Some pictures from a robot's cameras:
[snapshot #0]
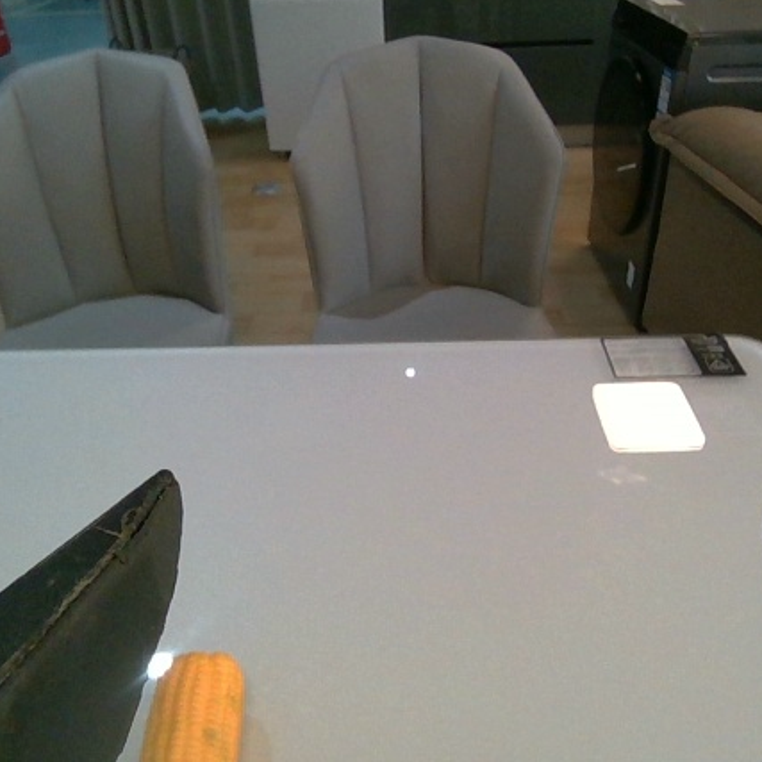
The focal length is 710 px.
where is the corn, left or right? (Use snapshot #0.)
Left.
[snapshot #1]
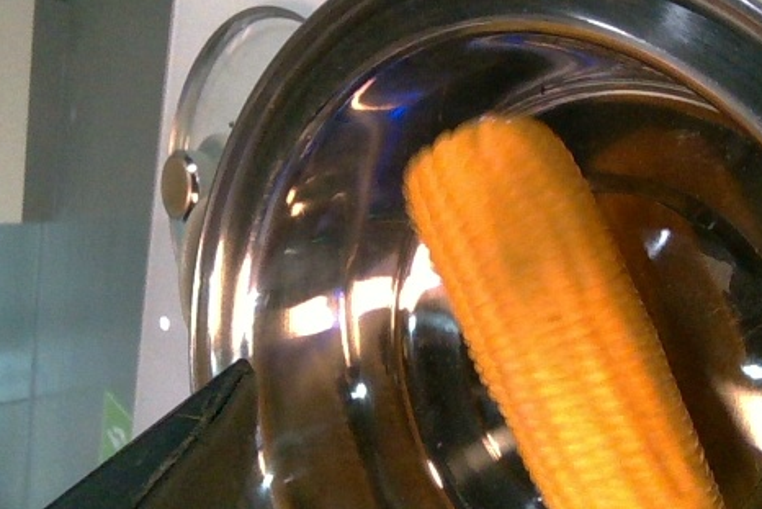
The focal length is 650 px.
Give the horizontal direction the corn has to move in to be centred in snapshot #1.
Left.
